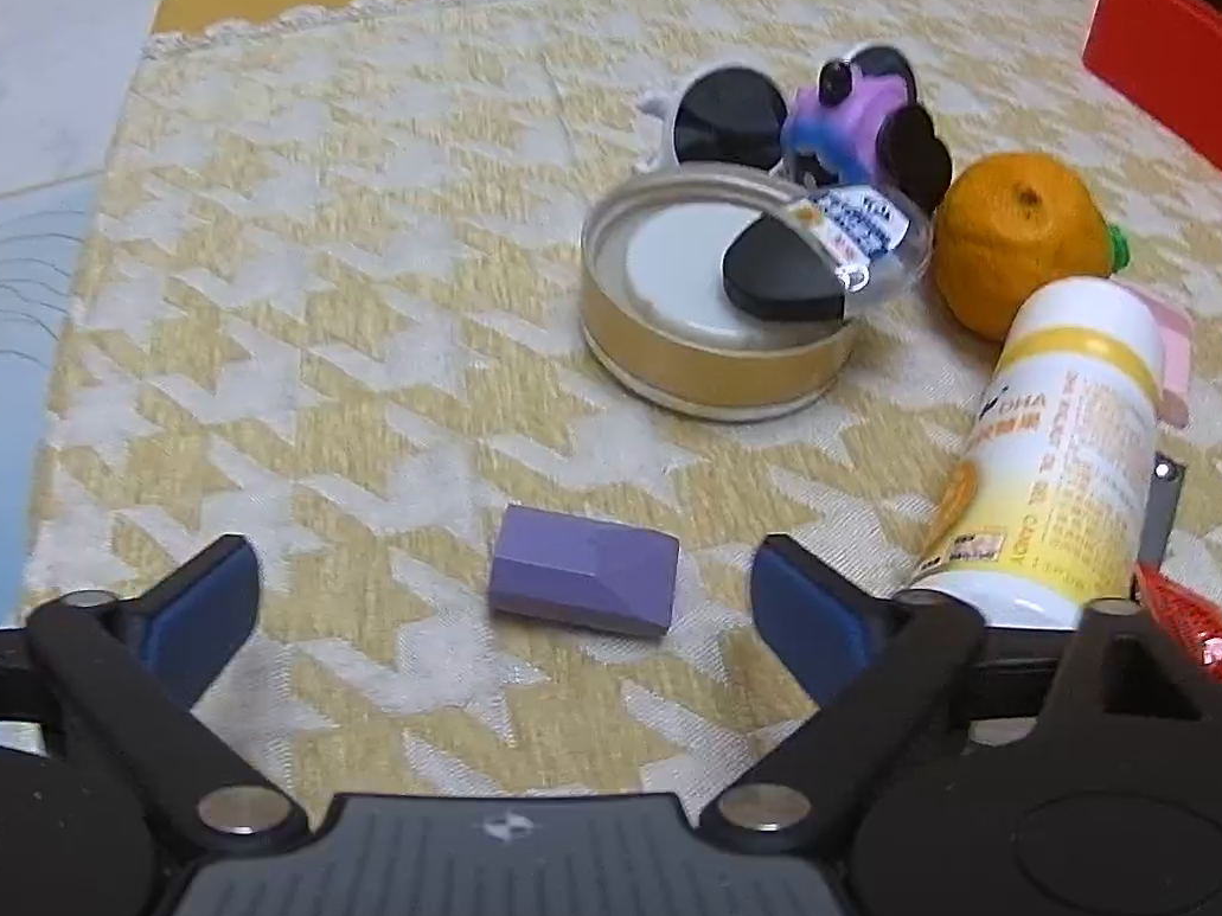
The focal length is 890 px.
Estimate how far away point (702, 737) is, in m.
0.159
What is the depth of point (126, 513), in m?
0.201
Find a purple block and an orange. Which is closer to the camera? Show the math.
Purple block: pixel (570, 570), depth ~ 17.0 cm
Orange: pixel (1018, 223), depth ~ 20.2 cm
Compare the depths: 17.0 < 20.2
Closer: purple block
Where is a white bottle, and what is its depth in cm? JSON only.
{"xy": [1044, 500], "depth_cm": 14.1}
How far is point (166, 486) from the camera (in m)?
0.207
